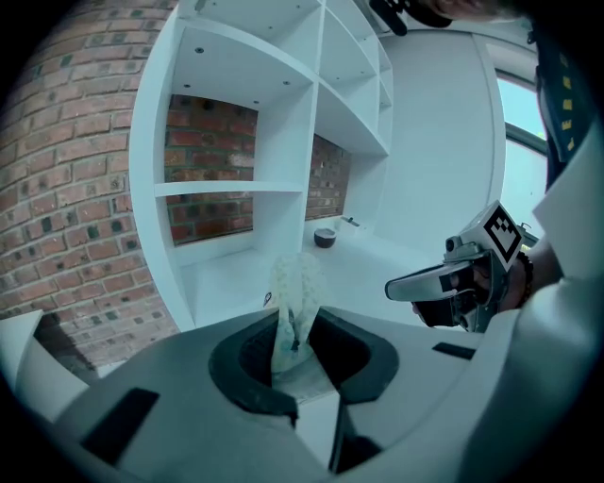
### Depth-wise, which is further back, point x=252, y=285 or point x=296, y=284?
Point x=252, y=285 is further.

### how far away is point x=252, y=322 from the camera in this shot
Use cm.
8.0 cm or so.

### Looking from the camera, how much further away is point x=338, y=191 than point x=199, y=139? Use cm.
Something like 69.5 cm.

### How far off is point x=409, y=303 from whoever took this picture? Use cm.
Approximately 35.8 cm.

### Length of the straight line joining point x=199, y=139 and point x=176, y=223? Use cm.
approx 27.9 cm

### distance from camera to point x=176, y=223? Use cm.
About 37.5 cm from the camera.

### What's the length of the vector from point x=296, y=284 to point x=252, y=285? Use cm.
Somewhere around 27.4 cm.

